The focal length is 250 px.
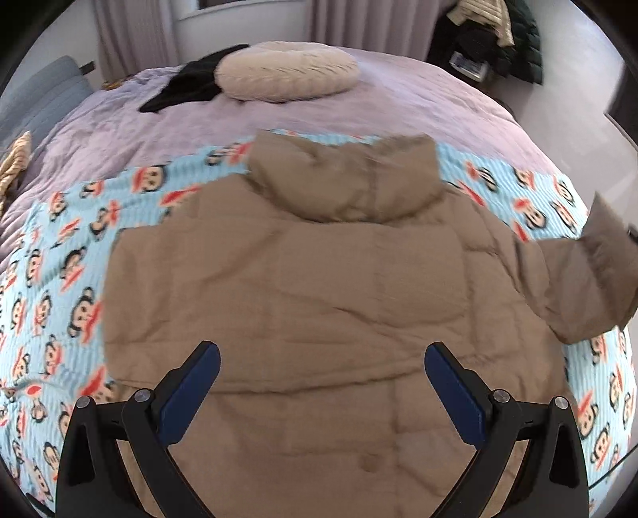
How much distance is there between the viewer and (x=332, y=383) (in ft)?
0.585

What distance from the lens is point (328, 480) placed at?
0.444 feet

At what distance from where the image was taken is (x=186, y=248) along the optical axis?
0.215 m

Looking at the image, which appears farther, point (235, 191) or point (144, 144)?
point (144, 144)

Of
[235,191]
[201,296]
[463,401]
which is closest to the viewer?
[463,401]

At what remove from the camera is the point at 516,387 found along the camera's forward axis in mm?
165

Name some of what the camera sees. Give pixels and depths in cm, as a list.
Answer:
- puffy tan jacket (319, 299): 20.3 cm

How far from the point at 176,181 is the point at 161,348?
25.4 cm

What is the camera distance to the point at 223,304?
0.645 feet

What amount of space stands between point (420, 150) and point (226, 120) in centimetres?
38.9

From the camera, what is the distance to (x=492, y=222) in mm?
258

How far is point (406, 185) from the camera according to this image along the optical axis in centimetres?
24.8

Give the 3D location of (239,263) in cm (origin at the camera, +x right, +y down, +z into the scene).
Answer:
(-7.3, -0.8, 21.1)

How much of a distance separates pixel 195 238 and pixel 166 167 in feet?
0.668

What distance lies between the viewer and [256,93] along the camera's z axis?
1.384ft

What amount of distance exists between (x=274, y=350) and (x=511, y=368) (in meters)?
0.229

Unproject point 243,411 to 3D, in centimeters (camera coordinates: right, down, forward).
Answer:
(-6.2, 11.1, 16.7)
